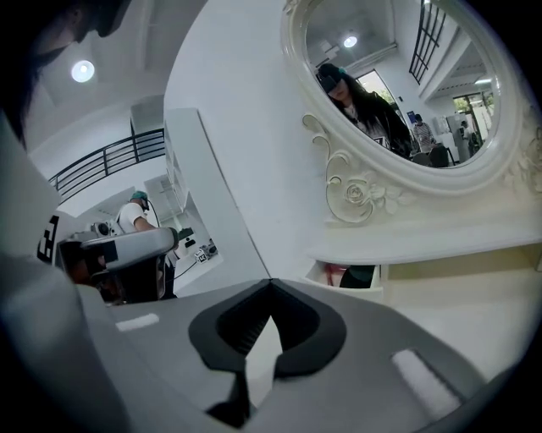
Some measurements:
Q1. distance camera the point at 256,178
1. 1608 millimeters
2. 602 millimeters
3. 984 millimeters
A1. 2

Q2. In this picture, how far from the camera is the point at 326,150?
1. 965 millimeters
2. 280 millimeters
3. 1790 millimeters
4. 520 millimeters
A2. 2

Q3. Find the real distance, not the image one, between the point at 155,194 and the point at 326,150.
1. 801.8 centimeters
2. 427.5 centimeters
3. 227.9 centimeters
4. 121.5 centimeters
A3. 2

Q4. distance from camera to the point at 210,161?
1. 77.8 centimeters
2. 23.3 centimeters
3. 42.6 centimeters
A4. 1

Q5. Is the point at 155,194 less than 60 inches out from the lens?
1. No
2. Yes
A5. 1

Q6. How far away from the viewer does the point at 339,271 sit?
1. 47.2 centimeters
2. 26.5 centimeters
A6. 2

